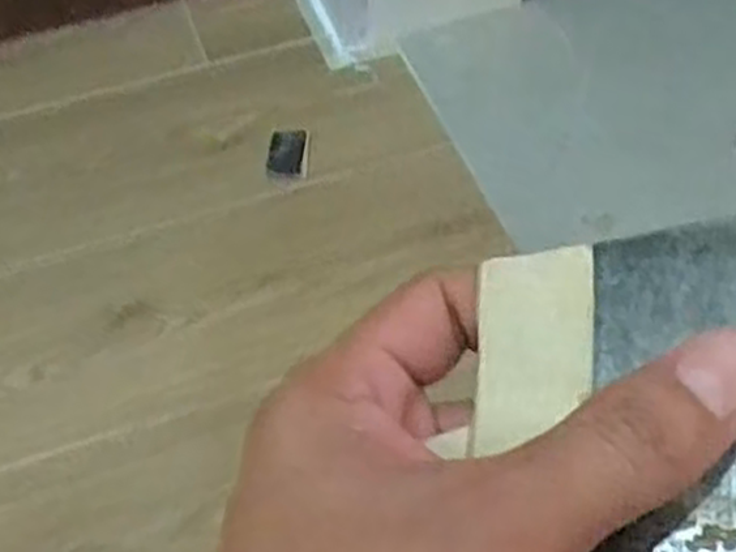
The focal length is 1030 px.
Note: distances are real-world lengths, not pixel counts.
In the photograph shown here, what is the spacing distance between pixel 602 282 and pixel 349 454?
0.066 m

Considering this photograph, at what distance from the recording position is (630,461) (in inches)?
6.94

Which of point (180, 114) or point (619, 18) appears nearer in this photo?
point (180, 114)

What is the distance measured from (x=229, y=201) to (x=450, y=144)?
0.761ft

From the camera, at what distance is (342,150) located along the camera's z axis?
1031mm

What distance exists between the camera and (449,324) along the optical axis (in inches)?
8.86

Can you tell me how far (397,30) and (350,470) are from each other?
98.3 cm

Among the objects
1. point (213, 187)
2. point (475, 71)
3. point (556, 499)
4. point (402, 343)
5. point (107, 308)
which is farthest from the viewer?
point (475, 71)

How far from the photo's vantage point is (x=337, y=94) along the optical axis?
3.536 ft

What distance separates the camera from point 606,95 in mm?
1097

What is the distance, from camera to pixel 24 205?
3.234 feet

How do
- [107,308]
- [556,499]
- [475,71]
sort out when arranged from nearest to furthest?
[556,499] → [107,308] → [475,71]

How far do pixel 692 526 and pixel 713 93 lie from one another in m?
0.979

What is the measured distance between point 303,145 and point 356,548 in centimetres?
88.4

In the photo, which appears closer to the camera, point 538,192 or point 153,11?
point 538,192

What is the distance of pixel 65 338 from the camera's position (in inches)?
34.89

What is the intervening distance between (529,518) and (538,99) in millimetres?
963

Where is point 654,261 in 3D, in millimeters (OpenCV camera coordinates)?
(60, -3, 215)

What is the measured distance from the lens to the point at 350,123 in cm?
105.0

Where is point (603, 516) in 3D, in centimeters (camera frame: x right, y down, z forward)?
(4.0, 4.1, 17.4)

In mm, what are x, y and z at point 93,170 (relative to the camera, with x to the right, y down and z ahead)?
(-269, -103, 998)

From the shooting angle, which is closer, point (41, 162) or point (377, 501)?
point (377, 501)

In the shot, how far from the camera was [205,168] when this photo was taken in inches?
39.93
